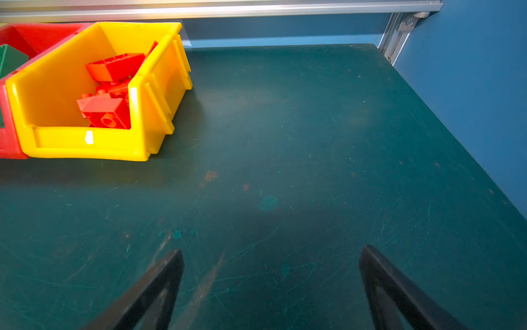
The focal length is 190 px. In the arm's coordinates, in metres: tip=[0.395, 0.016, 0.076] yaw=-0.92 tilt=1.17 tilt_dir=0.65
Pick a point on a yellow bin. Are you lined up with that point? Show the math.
Yellow bin: pixel (46, 88)
Spot straight below the gripper: (262, 280)
Error right in the picture ≈ -0.209 m
Error up in the picture ≈ 0.140 m
Picture right, in the arm's axes = (cos(yaw), sin(yaw)) = (cos(-0.92), sin(-0.92)) = (0.606, -0.796)
Picture up, in the arm's axes = (-sin(yaw), cos(yaw)) = (0.796, 0.606)
Move = error right × picture right + error up × picture up = -0.209 × (0.606, -0.796) + 0.140 × (0.796, 0.606) = (-0.015, 0.251) m
Target = tip + move = (0.395, 0.016) + (-0.015, 0.251) = (0.380, 0.267) m
Length of the move = √((-0.015)² + 0.251²) = 0.251 m
Lined up (within 0.02 m)? 0.251 ≥ 0.02, so no
